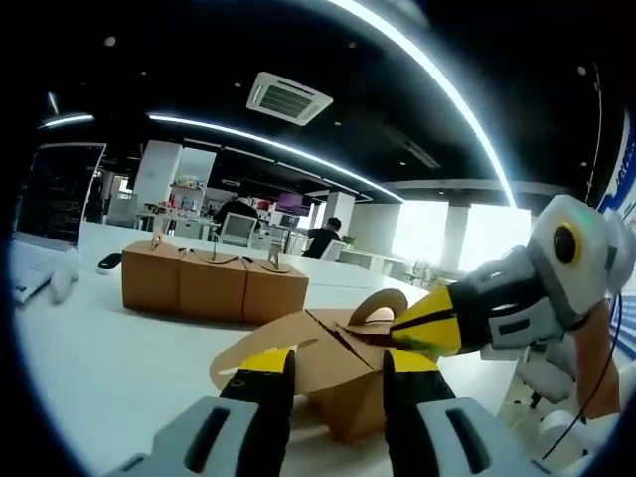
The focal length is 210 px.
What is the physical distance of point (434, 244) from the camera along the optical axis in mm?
4551

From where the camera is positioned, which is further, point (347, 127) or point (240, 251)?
point (347, 127)

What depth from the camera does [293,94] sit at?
1.836 metres

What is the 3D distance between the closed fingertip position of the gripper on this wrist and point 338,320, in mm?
43

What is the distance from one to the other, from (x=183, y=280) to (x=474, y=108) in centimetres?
289.5

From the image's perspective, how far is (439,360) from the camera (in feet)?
0.929

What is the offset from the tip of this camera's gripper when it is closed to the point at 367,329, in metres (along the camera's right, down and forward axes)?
(0.028, 0.005, 0.026)

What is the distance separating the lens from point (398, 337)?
0.445ft

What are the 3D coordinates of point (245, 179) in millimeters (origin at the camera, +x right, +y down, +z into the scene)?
(-2493, -2168, 5325)

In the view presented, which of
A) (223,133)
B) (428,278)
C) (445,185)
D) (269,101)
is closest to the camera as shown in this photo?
(269,101)

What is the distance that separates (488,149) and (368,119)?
5.784ft

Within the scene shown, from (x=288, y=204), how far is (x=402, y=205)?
319.7 cm

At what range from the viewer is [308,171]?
499.1 cm

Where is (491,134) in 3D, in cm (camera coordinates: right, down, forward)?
(214.4, -164.3, 187.8)

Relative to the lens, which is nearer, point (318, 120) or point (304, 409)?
point (304, 409)

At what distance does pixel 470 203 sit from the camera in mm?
4036

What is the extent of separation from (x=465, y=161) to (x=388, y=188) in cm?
229.0

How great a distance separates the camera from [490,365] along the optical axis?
263 millimetres

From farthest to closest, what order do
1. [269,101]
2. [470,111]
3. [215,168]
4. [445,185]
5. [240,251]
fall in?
[215,168], [445,185], [269,101], [470,111], [240,251]

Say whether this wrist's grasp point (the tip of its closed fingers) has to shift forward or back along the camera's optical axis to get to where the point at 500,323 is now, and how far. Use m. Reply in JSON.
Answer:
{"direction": "back", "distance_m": 0.022}

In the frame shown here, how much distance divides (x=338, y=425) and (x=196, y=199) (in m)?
4.026

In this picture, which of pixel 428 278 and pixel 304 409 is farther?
pixel 428 278

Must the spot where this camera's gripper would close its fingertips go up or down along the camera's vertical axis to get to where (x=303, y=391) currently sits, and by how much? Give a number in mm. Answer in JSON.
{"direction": "down", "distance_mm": 23}

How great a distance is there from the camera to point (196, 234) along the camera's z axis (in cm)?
260.3

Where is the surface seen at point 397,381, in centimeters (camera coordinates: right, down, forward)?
(2.7, 5.3, 7.5)

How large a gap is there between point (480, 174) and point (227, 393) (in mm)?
4531

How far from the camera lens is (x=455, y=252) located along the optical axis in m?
4.182
